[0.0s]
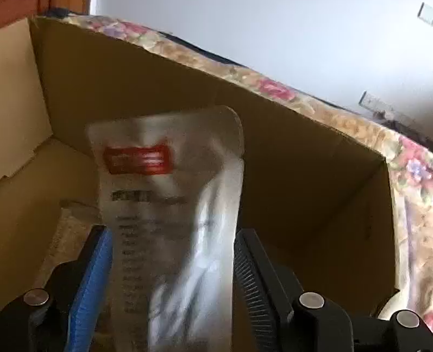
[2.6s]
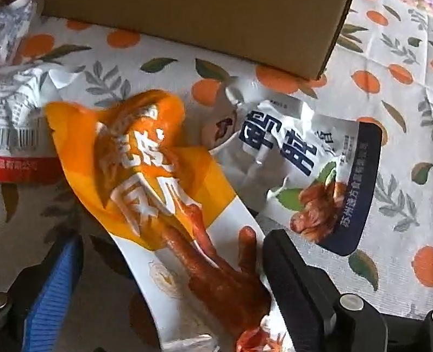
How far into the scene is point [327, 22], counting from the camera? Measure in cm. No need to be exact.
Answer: 15 cm
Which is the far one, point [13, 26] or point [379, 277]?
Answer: Point [13, 26]
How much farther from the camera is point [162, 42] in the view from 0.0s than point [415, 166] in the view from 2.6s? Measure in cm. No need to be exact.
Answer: 90 cm
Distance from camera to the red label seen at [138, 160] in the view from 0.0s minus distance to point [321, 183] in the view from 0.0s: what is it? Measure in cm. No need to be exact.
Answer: -10 cm
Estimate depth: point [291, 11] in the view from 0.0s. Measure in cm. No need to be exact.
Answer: 158 cm
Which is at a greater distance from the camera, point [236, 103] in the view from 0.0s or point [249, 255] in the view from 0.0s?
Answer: Point [236, 103] in the view from 0.0s
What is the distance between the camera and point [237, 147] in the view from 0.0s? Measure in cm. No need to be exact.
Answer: 13 cm
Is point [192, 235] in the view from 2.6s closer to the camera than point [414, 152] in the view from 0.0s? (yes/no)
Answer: Yes
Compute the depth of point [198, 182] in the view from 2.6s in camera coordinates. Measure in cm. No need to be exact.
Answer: 13 cm
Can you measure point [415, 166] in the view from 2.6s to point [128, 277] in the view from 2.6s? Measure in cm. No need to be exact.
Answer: 16 cm
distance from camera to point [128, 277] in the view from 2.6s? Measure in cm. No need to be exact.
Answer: 12 cm
